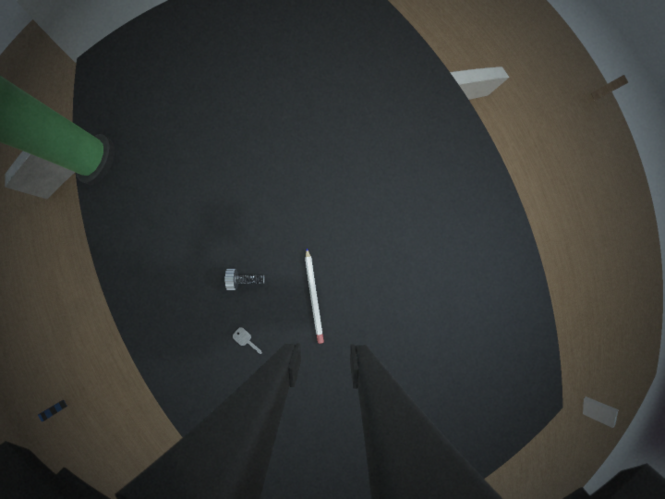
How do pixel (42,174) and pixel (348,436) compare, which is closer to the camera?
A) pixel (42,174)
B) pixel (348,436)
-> B
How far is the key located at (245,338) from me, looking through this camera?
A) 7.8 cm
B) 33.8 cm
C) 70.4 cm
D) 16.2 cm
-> B
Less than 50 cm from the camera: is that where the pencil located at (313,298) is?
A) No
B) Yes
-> B
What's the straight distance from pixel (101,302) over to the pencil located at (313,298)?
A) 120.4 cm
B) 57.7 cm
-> A
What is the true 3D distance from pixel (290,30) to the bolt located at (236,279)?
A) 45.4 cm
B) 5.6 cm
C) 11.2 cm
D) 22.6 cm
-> A
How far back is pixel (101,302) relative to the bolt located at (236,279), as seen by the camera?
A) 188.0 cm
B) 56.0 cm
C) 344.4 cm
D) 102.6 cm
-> B
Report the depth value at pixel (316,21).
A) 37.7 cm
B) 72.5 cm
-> A
